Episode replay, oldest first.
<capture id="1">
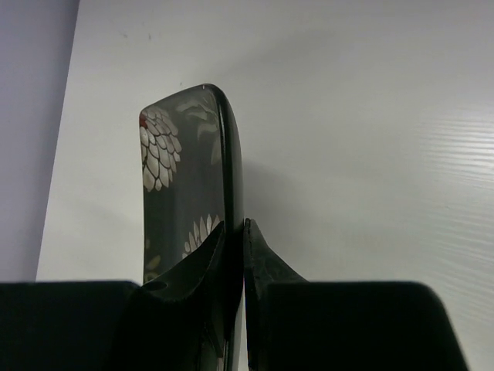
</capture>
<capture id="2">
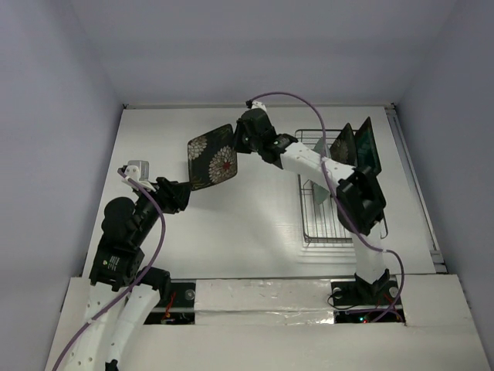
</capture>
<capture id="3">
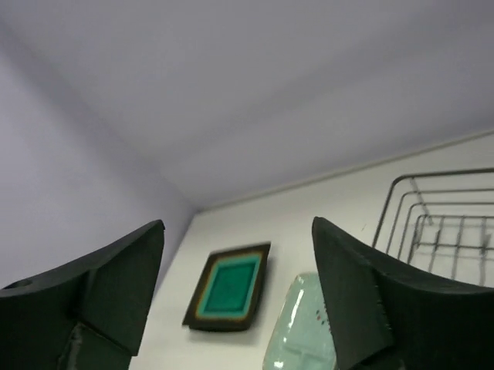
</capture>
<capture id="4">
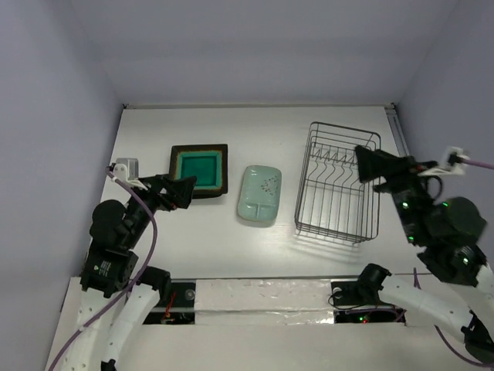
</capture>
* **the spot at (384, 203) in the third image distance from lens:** 66.4 cm
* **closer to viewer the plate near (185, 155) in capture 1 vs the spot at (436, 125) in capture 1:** the plate near (185, 155) in capture 1
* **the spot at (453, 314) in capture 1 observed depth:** 22.2 cm
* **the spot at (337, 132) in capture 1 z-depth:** 27.2 cm
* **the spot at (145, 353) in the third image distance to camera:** 77.6 cm
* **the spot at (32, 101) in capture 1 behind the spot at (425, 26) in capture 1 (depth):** 23.6 cm
